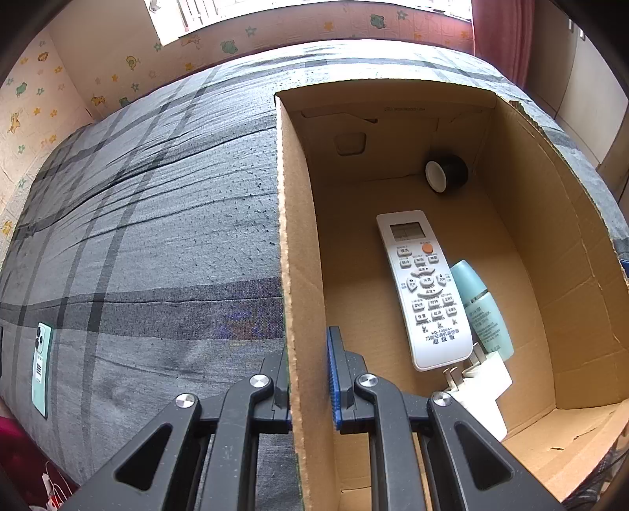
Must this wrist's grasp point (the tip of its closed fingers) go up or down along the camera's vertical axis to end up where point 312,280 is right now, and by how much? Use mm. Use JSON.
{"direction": "up", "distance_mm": 31}

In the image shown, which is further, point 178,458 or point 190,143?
point 190,143

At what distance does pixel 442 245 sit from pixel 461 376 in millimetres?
116

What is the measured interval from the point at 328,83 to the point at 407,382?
9.25 inches

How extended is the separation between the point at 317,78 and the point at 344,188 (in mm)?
357

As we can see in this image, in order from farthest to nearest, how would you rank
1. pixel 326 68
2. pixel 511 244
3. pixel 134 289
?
1. pixel 326 68
2. pixel 134 289
3. pixel 511 244

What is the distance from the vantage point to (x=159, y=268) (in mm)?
234

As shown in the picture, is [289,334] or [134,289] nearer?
[289,334]

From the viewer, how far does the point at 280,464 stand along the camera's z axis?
0.13 m

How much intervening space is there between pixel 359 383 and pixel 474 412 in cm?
9.9

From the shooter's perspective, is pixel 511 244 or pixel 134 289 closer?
pixel 511 244

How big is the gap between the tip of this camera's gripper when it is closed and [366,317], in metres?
0.07

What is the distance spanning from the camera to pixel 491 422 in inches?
3.81

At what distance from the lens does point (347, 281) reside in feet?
0.64

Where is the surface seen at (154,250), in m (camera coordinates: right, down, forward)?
(-0.187, -0.026, 0.248)

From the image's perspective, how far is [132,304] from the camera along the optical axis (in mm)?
218

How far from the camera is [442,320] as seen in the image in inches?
5.80

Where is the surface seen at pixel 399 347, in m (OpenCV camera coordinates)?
(0.067, 0.057, 0.167)

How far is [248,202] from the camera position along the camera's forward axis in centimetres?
25.5

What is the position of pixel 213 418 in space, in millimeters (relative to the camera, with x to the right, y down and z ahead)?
(-30, 47, 62)

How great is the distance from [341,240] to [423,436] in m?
0.17

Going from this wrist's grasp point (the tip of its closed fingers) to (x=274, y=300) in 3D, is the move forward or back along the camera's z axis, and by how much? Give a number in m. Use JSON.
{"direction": "forward", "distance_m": 0.069}

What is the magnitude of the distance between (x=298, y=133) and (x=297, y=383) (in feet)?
0.60

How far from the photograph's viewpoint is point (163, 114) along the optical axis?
0.45m

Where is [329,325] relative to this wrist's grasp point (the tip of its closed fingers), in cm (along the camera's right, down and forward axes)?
(1.5, 0.6, 5.2)

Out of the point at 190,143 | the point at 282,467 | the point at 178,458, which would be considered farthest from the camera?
the point at 190,143

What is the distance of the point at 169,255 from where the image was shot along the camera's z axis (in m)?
0.24
